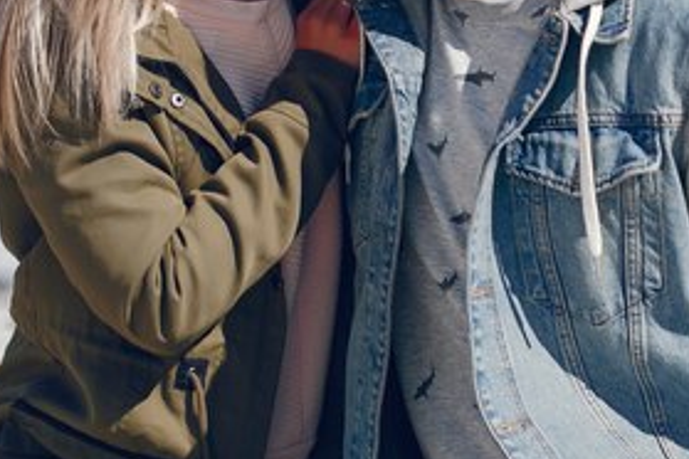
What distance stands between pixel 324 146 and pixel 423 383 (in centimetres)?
30

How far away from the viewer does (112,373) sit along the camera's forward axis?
2175 mm

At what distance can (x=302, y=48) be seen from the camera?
2.26m

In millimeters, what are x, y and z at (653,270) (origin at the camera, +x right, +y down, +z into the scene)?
(326, 44, 2030)

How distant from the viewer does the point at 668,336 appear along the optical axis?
2046mm

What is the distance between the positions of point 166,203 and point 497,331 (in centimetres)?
38

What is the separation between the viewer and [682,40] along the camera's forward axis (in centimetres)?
198

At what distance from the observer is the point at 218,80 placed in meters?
2.24

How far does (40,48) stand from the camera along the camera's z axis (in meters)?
2.14

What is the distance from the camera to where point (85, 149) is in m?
2.09

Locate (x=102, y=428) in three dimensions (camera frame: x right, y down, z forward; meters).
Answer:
(-0.27, 0.22, 2.19)

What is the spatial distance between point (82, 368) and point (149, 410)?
0.09 m

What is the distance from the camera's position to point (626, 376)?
2087 millimetres

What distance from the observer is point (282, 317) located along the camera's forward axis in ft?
7.38

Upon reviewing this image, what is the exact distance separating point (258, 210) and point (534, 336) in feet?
1.08

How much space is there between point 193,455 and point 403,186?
38cm

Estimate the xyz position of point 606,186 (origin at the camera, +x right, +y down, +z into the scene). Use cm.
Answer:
(27, -4, 202)

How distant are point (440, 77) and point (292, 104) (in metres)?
0.17
